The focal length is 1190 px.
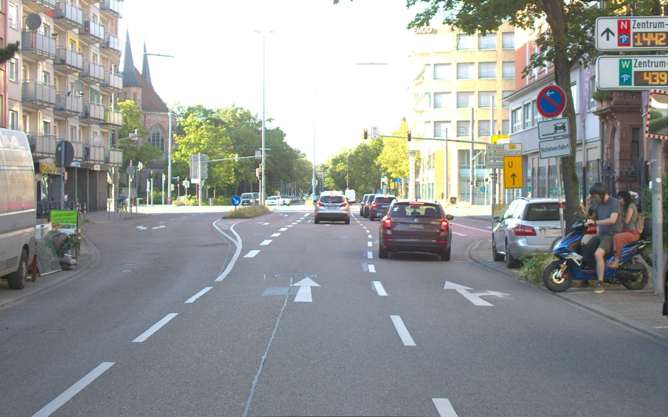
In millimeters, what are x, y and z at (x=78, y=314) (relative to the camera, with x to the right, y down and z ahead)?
(-3260, 1411, 15330)

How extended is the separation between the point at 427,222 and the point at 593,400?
1874 cm

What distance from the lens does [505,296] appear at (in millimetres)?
17749

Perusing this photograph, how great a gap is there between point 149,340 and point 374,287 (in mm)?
6975

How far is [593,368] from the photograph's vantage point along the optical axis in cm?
1042

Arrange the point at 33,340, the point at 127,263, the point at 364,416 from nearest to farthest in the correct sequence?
the point at 364,416 < the point at 33,340 < the point at 127,263

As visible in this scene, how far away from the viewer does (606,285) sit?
18.8 metres

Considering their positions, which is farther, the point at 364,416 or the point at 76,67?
the point at 76,67

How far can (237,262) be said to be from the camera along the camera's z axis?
25.9 m

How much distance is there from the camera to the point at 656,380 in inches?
389

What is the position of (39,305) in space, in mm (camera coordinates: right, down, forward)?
(-4159, 1430, 16974)

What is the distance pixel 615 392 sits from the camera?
29.9 ft

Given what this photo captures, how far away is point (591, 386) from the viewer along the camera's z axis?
368 inches

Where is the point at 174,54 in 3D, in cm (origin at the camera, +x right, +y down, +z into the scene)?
(-811, -769, 6128)

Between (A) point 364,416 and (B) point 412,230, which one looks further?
(B) point 412,230

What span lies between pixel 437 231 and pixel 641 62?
10388 mm

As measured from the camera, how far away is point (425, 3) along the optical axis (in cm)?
2371

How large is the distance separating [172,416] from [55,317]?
24.1ft

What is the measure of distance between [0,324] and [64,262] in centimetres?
1057

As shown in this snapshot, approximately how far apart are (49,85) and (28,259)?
47.8m

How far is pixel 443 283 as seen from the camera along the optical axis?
1999 cm

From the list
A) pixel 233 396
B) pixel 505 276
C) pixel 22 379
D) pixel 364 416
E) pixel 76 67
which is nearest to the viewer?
pixel 364 416

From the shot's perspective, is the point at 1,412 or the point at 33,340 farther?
the point at 33,340
